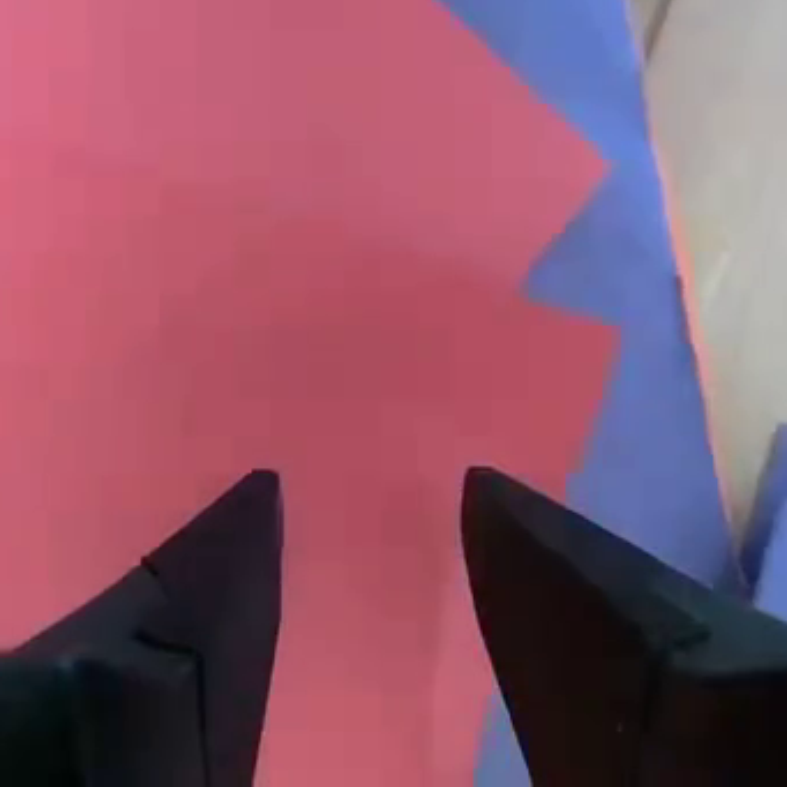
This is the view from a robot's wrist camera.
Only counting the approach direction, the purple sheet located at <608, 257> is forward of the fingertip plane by 36 mm.
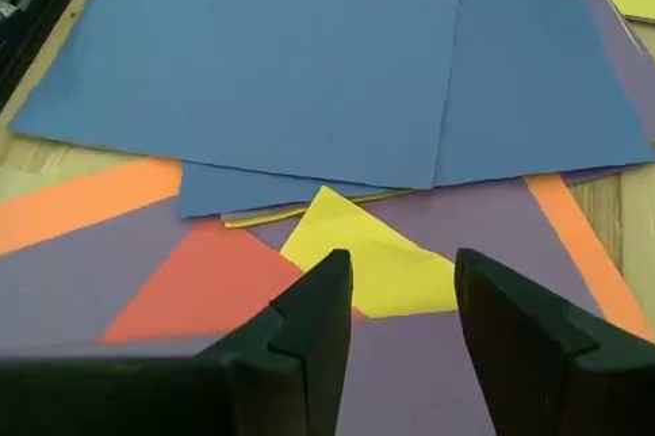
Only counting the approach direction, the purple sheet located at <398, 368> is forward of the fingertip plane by 50 mm.
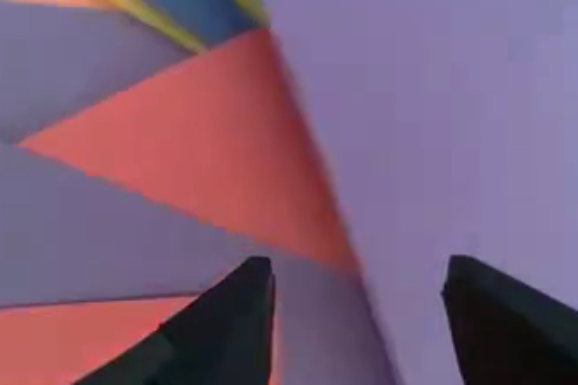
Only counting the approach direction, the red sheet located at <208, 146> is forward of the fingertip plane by 51 mm.
